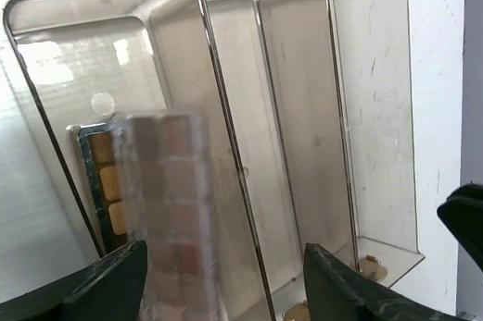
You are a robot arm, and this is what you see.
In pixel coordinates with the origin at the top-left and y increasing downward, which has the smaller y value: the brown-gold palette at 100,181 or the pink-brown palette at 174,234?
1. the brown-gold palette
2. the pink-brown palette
1. the brown-gold palette
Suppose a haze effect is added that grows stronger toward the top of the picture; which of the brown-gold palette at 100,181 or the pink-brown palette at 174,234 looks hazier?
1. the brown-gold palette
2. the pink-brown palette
1. the brown-gold palette
